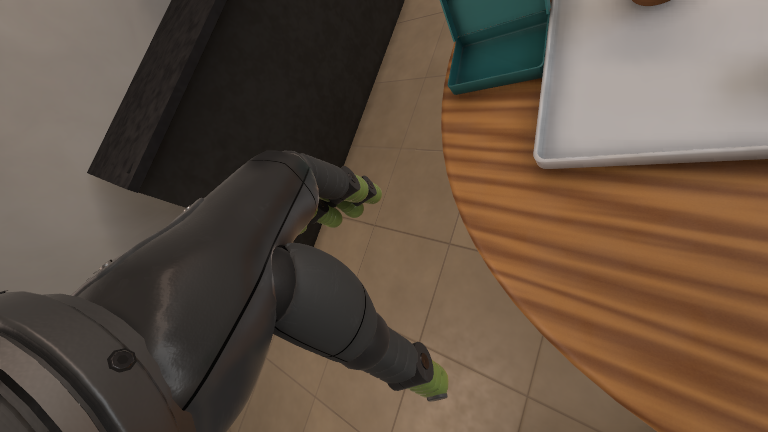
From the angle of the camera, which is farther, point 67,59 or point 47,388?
point 67,59

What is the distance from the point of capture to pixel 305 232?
5.599ft

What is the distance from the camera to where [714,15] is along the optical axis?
1.362ft

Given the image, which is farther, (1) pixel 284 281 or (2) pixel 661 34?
(2) pixel 661 34

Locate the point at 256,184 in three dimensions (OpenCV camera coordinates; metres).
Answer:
(-0.042, -0.010, 0.108)

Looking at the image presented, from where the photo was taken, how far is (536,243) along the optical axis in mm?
455

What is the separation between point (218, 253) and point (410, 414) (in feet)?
4.374

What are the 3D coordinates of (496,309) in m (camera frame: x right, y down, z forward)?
(0.388, 0.323, 1.147)

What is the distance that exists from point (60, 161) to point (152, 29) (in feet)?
2.387

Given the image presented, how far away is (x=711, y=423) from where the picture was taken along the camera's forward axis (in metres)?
0.316

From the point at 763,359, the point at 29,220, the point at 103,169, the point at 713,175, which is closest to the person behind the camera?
the point at 763,359

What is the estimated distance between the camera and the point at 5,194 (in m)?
1.308

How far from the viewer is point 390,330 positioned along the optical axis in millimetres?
133

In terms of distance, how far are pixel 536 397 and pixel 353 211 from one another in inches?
42.08

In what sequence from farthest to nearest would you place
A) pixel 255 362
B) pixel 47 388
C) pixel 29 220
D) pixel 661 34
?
pixel 29 220 > pixel 661 34 > pixel 255 362 > pixel 47 388

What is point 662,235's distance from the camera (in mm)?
381

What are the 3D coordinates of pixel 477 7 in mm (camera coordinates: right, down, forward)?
(160, -357, 569)

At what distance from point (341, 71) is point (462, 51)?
3.991 feet

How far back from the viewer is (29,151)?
52.69 inches

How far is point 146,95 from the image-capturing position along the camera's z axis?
124.3 cm

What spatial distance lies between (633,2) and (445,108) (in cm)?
30.2

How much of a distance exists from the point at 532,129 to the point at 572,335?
298mm

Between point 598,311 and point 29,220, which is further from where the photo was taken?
point 29,220
